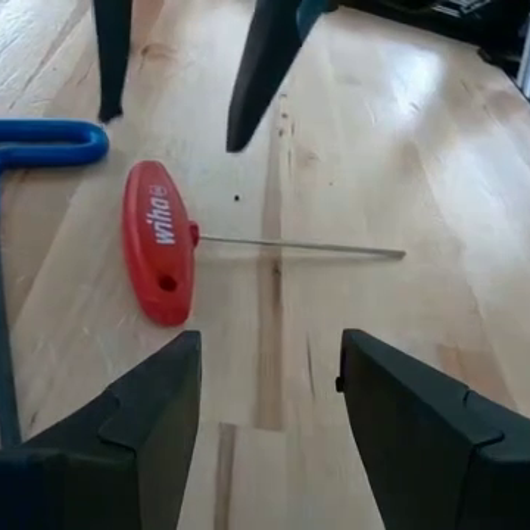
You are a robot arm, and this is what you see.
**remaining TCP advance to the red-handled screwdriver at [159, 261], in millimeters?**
54 millimeters.

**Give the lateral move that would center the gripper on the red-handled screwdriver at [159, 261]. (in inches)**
From here, 1.4 inches left.

